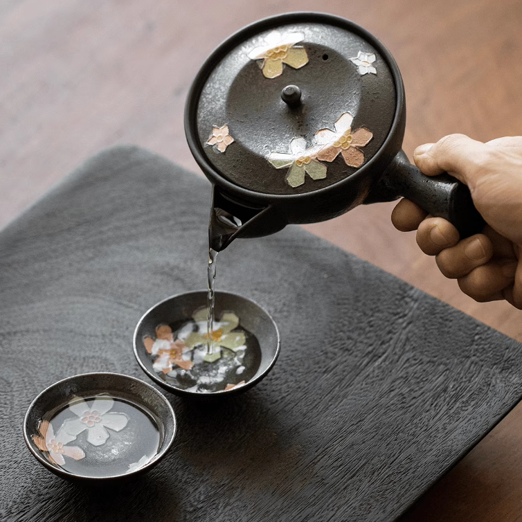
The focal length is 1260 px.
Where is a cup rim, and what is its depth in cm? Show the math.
Pixel: (110, 477)
Endpoints: (24, 434), (176, 427)
Span in the image = sqrt((176 - 24)^2 + (434 - 427)^2) = 152 px
True span ≈ 8.5 cm
Depth = focal length * true span / span in the image = 1260 * 8.5 / 152 = 70.5 cm
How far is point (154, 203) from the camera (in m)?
0.93
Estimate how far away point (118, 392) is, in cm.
76.5
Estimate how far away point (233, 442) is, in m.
0.76
